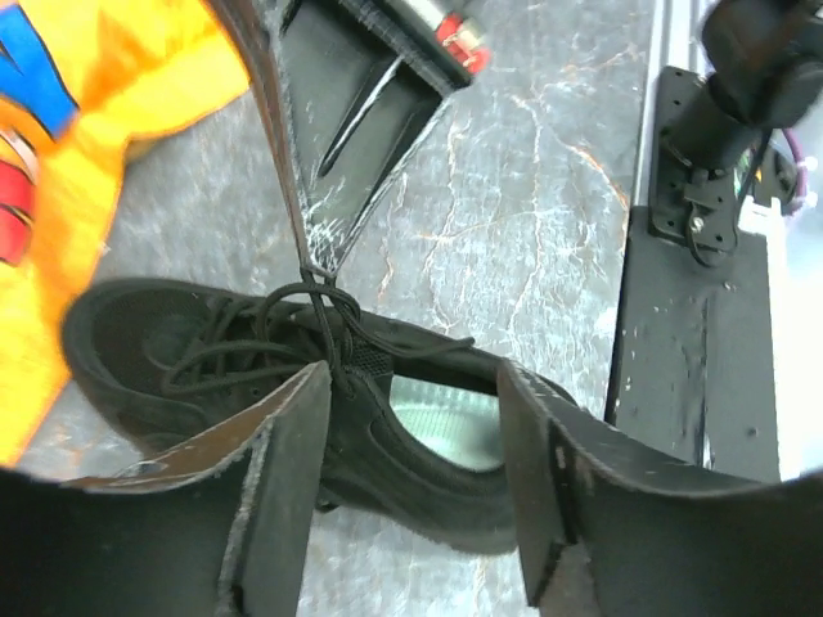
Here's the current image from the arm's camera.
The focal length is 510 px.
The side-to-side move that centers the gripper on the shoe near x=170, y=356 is 12 centimetres to the left.
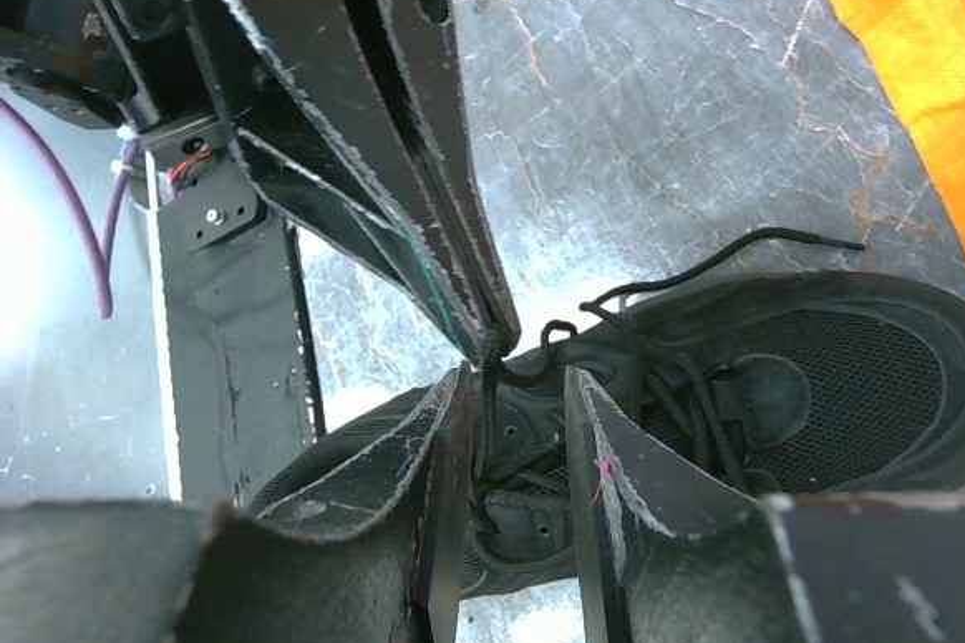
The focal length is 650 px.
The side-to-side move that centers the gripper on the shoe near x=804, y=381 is 9 centimetres to the right.
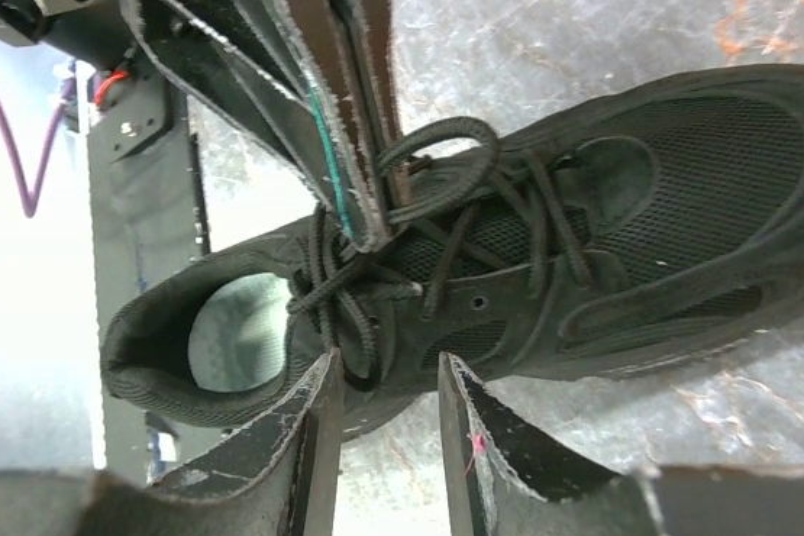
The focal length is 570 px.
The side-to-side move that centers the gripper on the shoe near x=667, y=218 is 8 centimetres to the right.
